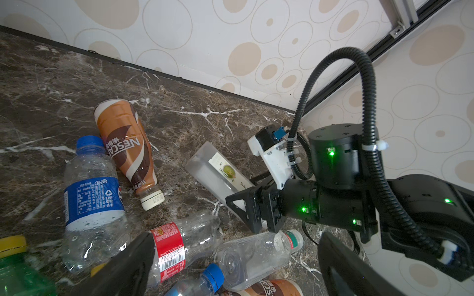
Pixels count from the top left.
| real length of the blue-labelled bottle at pixel (97,229) | 15.4 cm |
| measured depth of the barcode label at pixel (175,256) | 20.6 cm |
